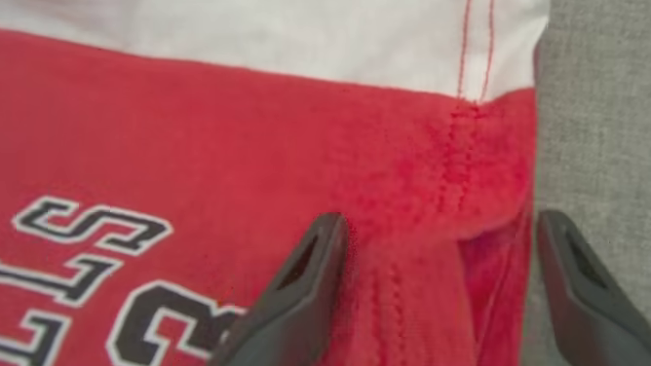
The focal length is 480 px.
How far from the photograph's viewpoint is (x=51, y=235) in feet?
0.34

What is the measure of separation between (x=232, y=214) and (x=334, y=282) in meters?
0.03

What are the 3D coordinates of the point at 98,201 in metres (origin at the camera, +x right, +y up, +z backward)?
(-0.044, -0.004, -0.106)

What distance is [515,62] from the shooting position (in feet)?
0.32

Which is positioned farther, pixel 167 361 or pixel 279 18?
pixel 279 18

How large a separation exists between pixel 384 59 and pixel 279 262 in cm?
5.0

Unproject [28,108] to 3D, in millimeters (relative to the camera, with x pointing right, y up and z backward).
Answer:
(-65, 17, -120)

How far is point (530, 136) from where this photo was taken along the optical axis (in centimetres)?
9.6

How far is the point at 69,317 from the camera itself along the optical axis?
0.305 ft

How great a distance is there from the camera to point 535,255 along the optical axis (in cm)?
9.7

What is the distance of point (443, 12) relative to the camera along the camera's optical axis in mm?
102

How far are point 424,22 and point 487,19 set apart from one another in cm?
1.4

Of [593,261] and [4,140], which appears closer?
[593,261]

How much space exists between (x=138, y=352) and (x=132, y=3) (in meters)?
0.08

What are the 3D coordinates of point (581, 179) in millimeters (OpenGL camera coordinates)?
(58, 1, -101)

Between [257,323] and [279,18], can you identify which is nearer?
[257,323]

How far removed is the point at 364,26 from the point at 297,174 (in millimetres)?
37

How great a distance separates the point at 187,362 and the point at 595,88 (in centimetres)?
10.5

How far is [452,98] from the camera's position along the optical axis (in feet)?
0.34

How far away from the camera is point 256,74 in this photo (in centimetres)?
11.8

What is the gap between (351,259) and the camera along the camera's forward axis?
9.6cm
